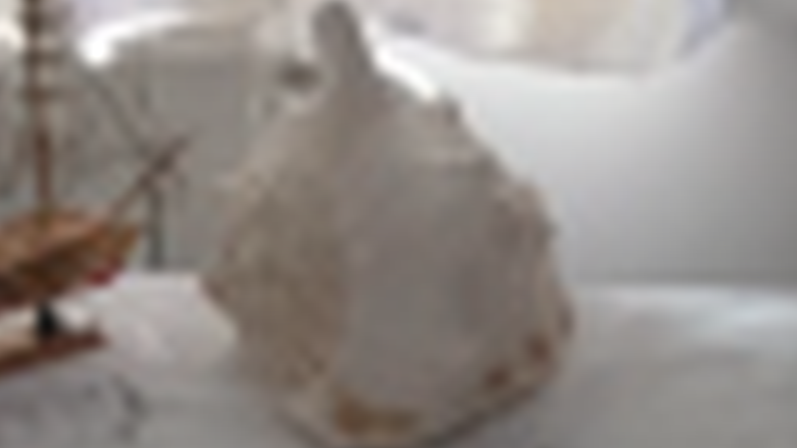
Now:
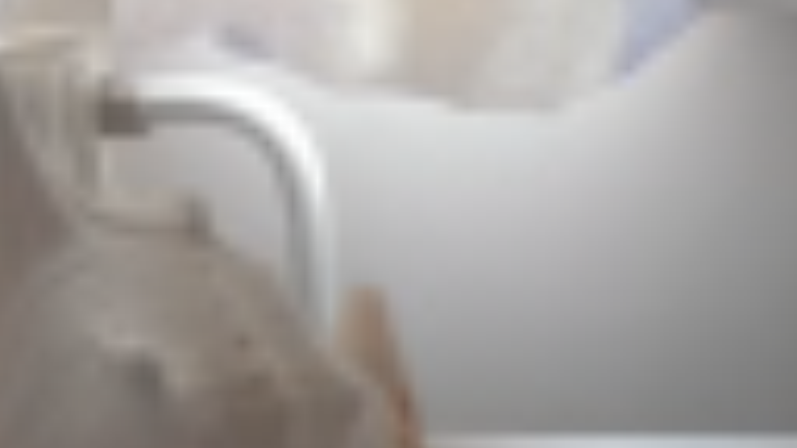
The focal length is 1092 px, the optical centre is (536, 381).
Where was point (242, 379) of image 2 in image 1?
[500, 201]
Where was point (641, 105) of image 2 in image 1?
[682, 87]
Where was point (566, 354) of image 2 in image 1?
[617, 279]
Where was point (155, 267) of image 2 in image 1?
[445, 133]
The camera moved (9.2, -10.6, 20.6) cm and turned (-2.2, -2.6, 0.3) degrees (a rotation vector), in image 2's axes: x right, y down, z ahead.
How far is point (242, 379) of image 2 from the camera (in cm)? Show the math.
In image 1: (500, 201)
Lens distortion: small
Corrected for the turn = (500, 201) rotated by (2.2, 2.6, -0.3) degrees = (548, 158)
Shift in x = 548 − 242 = 306 px
Pixels from centre = 548 − 536 = 12 px
Depth = (focal length × move right − pixels from centre × move ahead) / shift = (1092 × 9.2 − 12 × 20.6) / 306 = (10046.4 − 247.2) / 306 = 9799.2 / 306 = 32.0 cm
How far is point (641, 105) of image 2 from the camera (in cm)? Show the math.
In image 1: (682, 87)
Lens distortion: too large to triangulate
Depth by eye ≈ 62.4 cm
